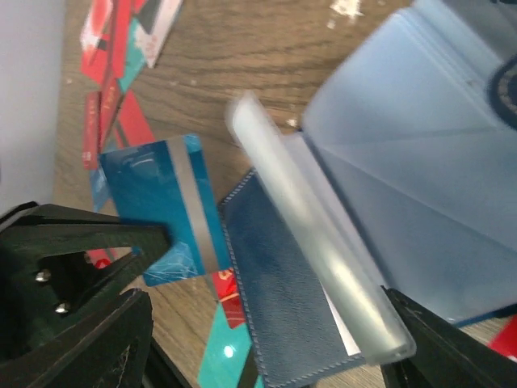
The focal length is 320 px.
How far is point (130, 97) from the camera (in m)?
0.301
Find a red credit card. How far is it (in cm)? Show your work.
Pixel: (92, 101)
Opposite edges: (89, 169), (93, 91)
Size in pixels = √((93 - 89)² + (169 - 91)²) = 78 px
Actual size ≈ 9.3 cm
Depth = focal length × actual size / size in pixels = 320 × 9.3 / 78 = 38.2 cm
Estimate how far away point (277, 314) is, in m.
0.147
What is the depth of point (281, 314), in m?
0.145
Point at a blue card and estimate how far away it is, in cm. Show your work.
Pixel: (158, 183)
Opposite edges: (126, 221), (213, 198)
Size in pixels = √((213 - 126)² + (221 - 198)²) = 90 px
Actual size ≈ 5.0 cm
Depth = focal length × actual size / size in pixels = 320 × 5.0 / 90 = 17.8 cm
